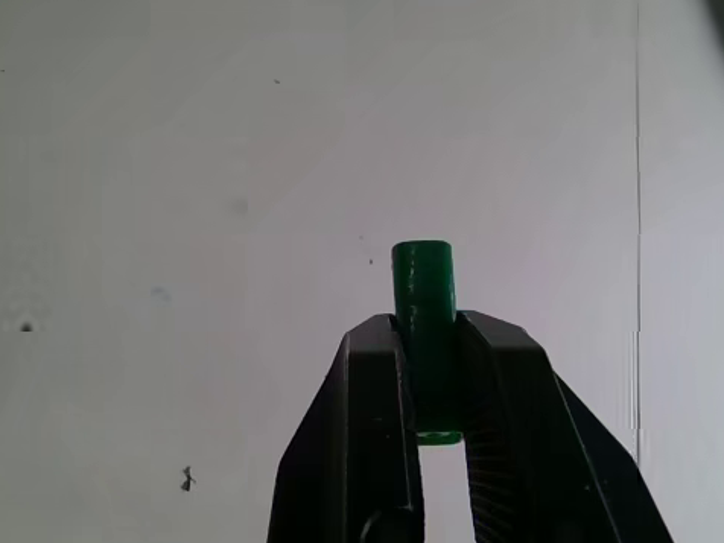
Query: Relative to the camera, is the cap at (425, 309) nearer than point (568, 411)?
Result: No.
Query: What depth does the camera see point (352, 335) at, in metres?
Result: 0.090
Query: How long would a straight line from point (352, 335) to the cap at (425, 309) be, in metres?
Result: 0.013
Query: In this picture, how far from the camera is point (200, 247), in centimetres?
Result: 18.1
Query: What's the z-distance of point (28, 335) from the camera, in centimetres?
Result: 14.7
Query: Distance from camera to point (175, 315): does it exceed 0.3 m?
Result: No.
